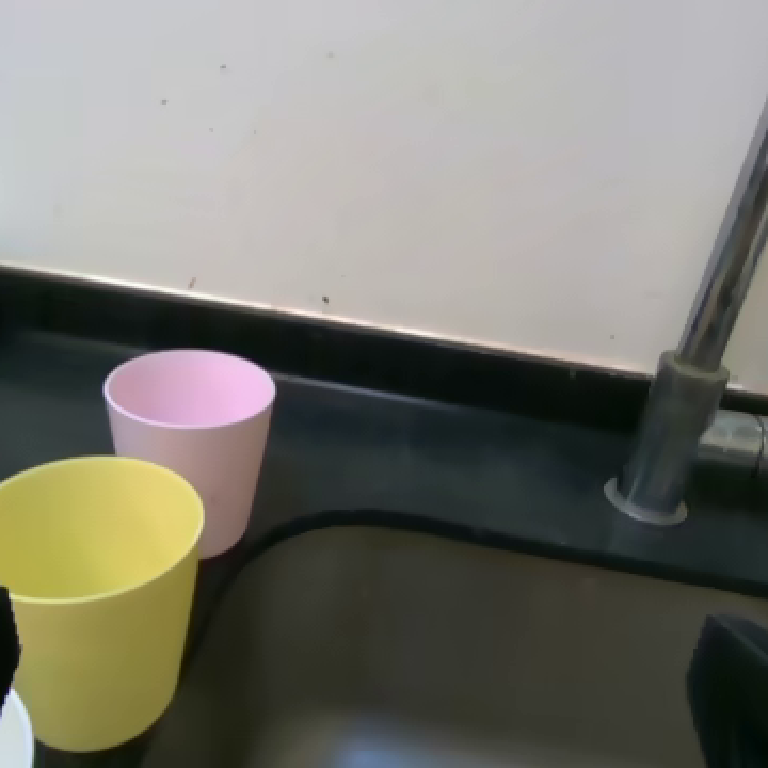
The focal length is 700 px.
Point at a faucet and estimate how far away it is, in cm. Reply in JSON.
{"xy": [690, 434], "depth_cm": 37.7}
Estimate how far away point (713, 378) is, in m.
0.365
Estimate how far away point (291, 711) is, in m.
0.288
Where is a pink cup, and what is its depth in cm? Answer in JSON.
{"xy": [188, 395], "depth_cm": 35.0}
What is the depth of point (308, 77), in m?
0.440
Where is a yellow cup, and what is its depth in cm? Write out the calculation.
Location: (80, 534)
Opposite edges: (48, 463), (161, 714)
Size in the image = √((161 − 48)² + (714 − 463)²) = 275 px
Real size ≈ 10.0 cm
Distance = focal length × real size ÷ size in the image = 700 × 10.0 ÷ 275 = 25.5 cm
